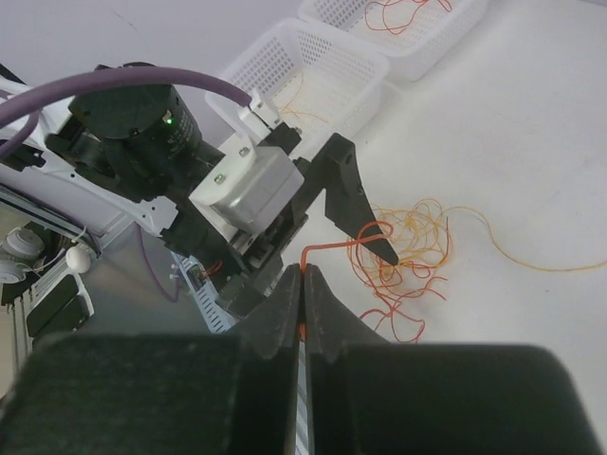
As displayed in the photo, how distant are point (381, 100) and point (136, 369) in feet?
2.497

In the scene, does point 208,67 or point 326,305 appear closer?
point 326,305

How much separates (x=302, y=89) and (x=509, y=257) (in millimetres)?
561

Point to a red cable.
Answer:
(326, 246)

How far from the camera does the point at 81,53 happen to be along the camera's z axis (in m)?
0.675

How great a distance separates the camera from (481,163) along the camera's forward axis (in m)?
0.585

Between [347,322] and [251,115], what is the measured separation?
14.6 cm

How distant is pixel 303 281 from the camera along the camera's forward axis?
125 millimetres

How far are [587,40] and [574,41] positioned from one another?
0.018 metres

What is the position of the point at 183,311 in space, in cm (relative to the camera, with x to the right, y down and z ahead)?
(-23.3, 16.0, 70.0)

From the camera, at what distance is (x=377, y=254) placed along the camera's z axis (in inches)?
12.93

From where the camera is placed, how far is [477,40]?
0.698m

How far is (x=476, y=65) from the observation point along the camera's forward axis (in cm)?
67.3

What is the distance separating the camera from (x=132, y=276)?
798 mm

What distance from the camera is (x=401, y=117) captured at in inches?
27.13

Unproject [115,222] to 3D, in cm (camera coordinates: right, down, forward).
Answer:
(-46.8, -1.2, 89.9)

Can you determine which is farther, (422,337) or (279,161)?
(422,337)

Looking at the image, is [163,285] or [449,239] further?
[163,285]
